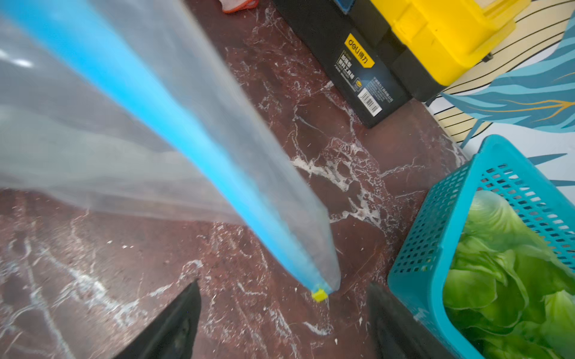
How far to the left or right of where the gripper is pointing is the cabbage at pixel (510, 284)? I need it in inches. Format: JSON Count right as positive.
=> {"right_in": 8.8}
How far forward until the jaws are level with the cabbage at pixel (510, 284)? I need it in inches. Format: JSON
=> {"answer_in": 2.9}
